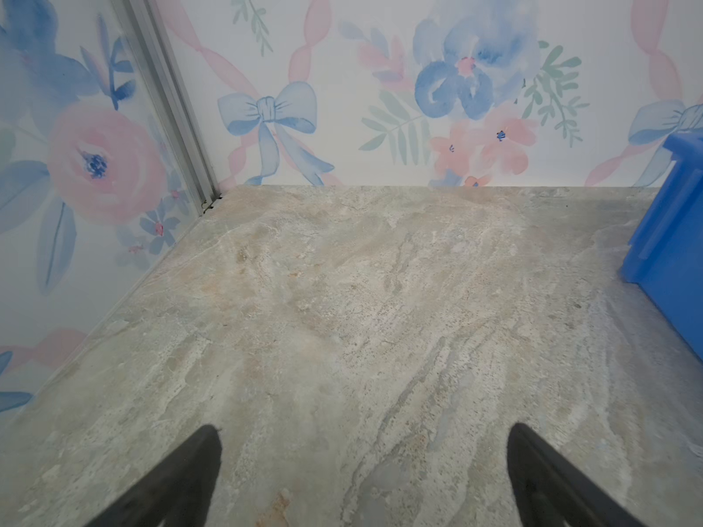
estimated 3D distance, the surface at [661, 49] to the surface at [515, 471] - 0.49m
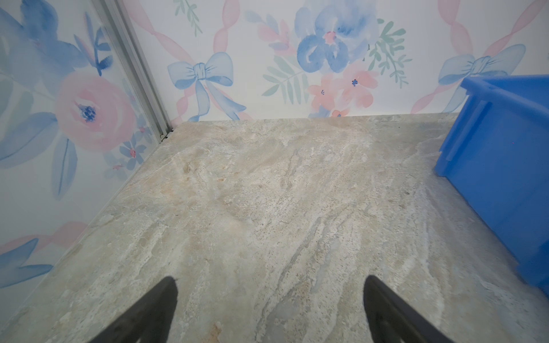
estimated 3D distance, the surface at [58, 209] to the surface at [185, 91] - 0.30m
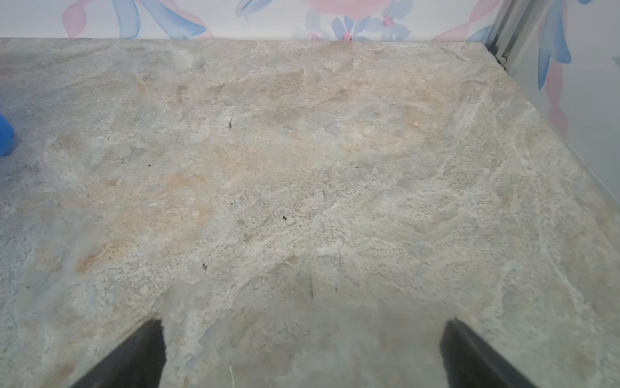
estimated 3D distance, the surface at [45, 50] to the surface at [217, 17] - 0.21m
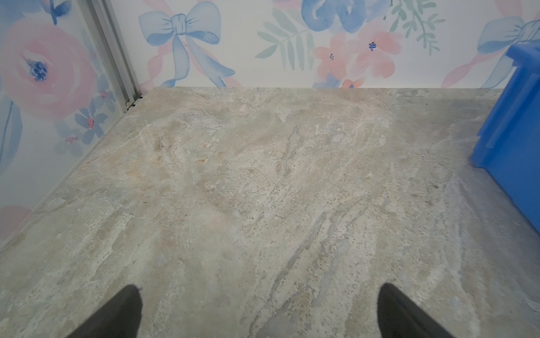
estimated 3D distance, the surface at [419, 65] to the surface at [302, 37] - 0.21m
